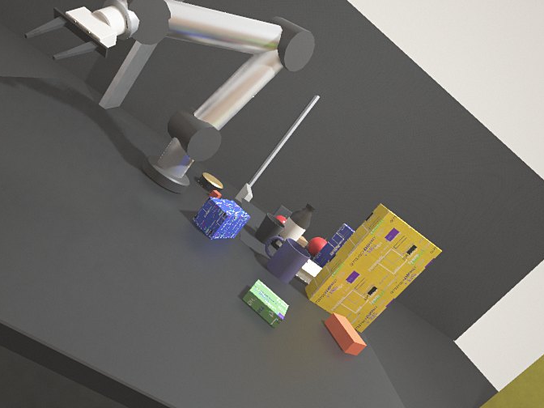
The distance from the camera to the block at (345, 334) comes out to 83.3 cm.
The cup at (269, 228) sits 105.9 cm from the camera.
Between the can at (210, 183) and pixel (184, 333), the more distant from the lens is the can at (210, 183).
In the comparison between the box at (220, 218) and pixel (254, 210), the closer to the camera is the box at (220, 218).
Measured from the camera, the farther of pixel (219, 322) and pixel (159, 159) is pixel (159, 159).
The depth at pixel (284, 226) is 109.8 cm.
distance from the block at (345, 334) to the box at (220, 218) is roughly 39.8 cm
